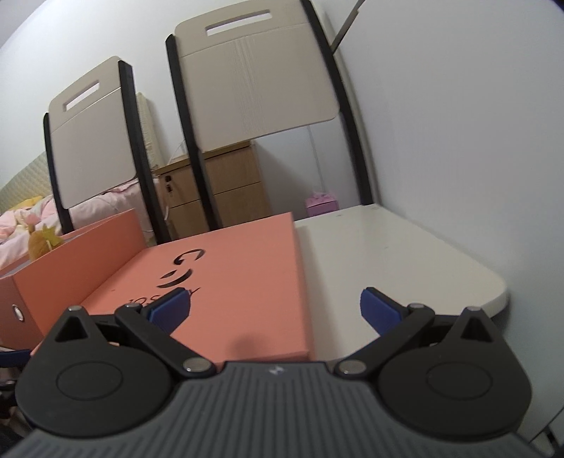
Find the depth of the surface at (153, 338). I need it in mm. Just the number.
66
Can you see whether the white wall at (458, 141) or the small purple box at (320, 203) is farther from the camera?
small purple box
Does the surface at (365, 135) appear closer to the camera than the wooden drawer cabinet at (225, 183) in this picture?
yes
What is the direct line distance between the small purple box at (320, 203) and the white wall at (458, 141) in mm? Just the number.
954
Could you figure out which of the surface at (299, 402) and the surface at (162, 43) is farther away?
surface at (162, 43)
If I'm looking through this camera, how far away is the surface at (356, 274) in mm? Just the number.
273
Does the camera see the surface at (372, 141) at a greater distance than the surface at (132, 289)?
yes
I'd like to know the distance between the wooden drawer cabinet at (225, 183) and the surface at (356, 274). I need it in mm. Just the number.
829
